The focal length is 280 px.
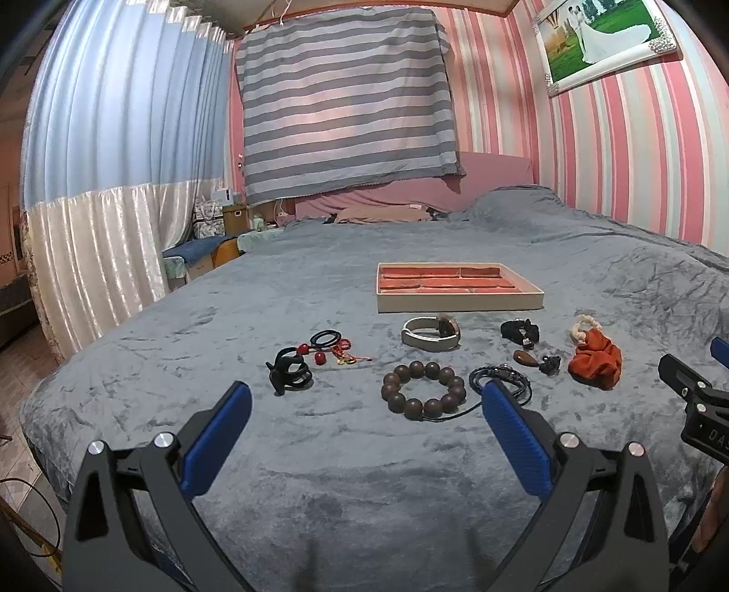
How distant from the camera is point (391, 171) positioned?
2.00 meters

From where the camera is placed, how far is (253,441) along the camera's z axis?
232mm

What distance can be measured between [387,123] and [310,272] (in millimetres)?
1694

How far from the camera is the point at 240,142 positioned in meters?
2.08

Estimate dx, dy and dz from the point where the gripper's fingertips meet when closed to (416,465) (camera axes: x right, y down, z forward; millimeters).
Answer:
(42, 102, 68)

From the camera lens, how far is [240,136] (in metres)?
2.06

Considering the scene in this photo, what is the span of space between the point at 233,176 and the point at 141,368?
2.43 meters

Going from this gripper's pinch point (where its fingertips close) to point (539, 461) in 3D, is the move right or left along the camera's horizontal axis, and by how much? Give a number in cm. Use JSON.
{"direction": "right", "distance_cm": 5.0}

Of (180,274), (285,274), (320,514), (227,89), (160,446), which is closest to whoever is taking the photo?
(160,446)

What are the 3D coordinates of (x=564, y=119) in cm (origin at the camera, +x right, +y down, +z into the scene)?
(139.0, -125.3, 127.8)

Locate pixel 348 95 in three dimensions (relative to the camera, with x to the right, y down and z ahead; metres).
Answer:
(-0.131, -1.596, 1.785)

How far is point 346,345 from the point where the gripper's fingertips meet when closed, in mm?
277

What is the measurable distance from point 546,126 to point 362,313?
222.9cm

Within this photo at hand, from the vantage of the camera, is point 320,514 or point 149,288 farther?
point 149,288

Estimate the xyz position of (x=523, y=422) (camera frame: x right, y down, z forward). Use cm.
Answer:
(5.2, 4.1, 7.6)

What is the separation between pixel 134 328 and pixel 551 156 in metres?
2.51

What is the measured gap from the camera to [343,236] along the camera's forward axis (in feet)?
4.45

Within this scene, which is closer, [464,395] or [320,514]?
[320,514]

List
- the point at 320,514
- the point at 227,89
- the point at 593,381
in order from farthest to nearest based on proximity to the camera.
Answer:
the point at 227,89 > the point at 593,381 > the point at 320,514

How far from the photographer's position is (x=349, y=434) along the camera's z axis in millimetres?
241

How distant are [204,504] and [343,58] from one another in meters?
2.59

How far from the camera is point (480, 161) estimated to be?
1944 millimetres

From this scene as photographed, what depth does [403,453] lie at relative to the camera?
0.21 metres

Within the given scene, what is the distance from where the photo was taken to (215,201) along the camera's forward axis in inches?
79.36

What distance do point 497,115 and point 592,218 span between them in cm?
135.6

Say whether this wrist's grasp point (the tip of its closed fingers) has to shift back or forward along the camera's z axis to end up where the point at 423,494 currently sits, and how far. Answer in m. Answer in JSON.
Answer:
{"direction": "forward", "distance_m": 0.041}

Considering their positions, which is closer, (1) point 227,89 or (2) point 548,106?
(2) point 548,106
